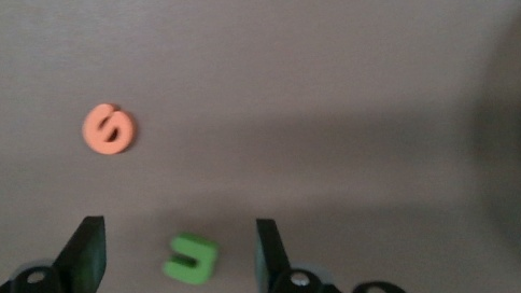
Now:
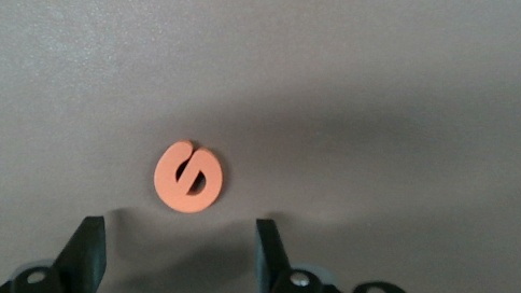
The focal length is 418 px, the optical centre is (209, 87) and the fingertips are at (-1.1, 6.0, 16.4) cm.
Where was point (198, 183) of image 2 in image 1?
[114, 135]
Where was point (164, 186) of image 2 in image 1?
[88, 134]
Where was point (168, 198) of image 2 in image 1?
[88, 143]
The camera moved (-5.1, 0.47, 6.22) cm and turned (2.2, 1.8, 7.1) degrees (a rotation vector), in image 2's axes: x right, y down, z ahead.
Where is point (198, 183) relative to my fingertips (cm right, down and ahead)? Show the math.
Same point in image 1: (114, 135)
Lens distortion: small
With the camera's turn undone = (114, 135) rotated by (-2.2, -1.8, -7.1) degrees = (107, 164)
Parallax in x = 107 - 198 = -91 px
Pixels from centre = 107 - 209 = -102 px
Depth = (focal length × move right - pixels from centre × move ahead) / parallax = (418 × (-5.1) - (-102) × 6.22) / (-91) = (-2131.8 - (-634.44)) / (-91) = -1497.36 / (-91) = 16.5 cm
Right of the camera = (x - centre x) × depth / focal length = (198 - 209) × 16.5 / 418 = -0.4 cm
Down from the camera = (y - centre y) × depth / focal length = (183 - 87) × 16.5 / 418 = 3.8 cm
Offset = (right, down, depth) - fingertips = (-0.4, 3.8, 16.5) - (-1.1, 6.0, 16.4) = (0.7, -2.2, 0.1) cm
Would closing now pinch that exact spot? no
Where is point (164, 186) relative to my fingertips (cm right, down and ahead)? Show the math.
Same point in image 1: (88, 134)
Lens distortion: small
With the camera's turn undone = (88, 134) rotated by (-2.2, -1.8, -7.1) degrees = (81, 166)
Parallax in x = 81 - 164 = -83 px
Pixels from centre = 81 - 209 = -128 px
Depth = (focal length × move right - pixels from centre × move ahead) / parallax = (418 × (-5.1) - (-128) × 6.22) / (-83) = (-2131.8 - (-796.16)) / (-83) = -1335.64 / (-83) = 16.1 cm
Right of the camera = (x - centre x) × depth / focal length = (164 - 209) × 16.1 / 418 = -1.7 cm
Down from the camera = (y - centre y) × depth / focal length = (186 - 87) × 16.1 / 418 = 3.8 cm
Offset = (right, down, depth) - fingertips = (-1.7, 3.8, 16.1) - (-1.1, 6.0, 16.4) = (-0.6, -2.2, -0.3) cm
Would closing now pinch that exact spot? no
